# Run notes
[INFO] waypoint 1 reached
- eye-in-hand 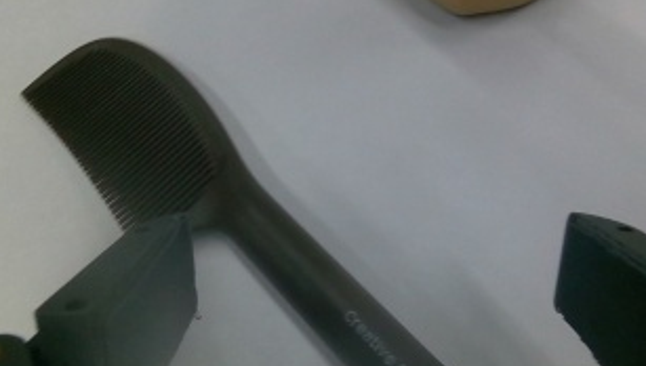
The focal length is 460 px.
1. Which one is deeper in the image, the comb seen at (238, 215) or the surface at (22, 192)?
The surface at (22, 192)
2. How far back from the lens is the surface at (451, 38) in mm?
182 millimeters
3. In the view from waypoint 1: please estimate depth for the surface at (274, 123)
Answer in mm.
175 millimeters
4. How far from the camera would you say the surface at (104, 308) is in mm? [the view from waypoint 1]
63 millimeters
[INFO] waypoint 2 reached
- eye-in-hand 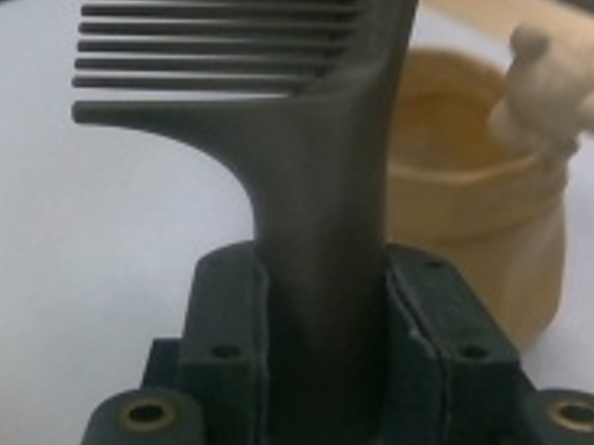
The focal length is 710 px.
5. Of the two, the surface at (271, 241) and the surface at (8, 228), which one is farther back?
The surface at (8, 228)
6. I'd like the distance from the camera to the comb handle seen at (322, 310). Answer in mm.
90 millimeters
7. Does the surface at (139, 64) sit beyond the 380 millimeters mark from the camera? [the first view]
No
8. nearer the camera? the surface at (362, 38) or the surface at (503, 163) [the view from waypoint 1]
The surface at (503, 163)
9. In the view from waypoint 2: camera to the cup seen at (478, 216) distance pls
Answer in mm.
188 millimeters
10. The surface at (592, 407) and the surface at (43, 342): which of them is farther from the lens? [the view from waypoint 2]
The surface at (43, 342)
